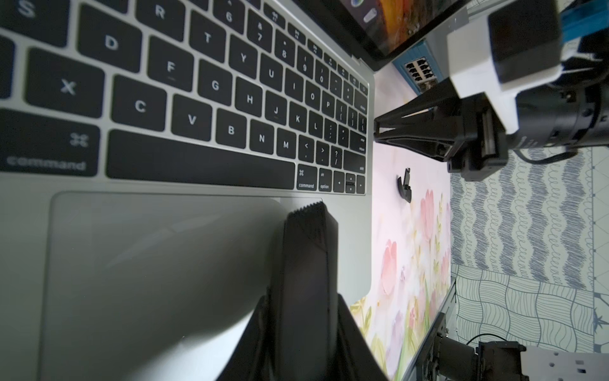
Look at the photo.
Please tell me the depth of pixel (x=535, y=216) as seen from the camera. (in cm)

The camera is 55.4cm from pixel (x=535, y=216).

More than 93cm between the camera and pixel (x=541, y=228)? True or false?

False

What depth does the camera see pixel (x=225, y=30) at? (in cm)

Depth: 10.7cm.

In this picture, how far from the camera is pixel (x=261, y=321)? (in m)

Roughly 0.072m from the viewpoint.

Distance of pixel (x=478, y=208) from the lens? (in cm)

63.7cm from the camera.

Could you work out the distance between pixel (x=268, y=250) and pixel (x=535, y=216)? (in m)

I get 0.763m.

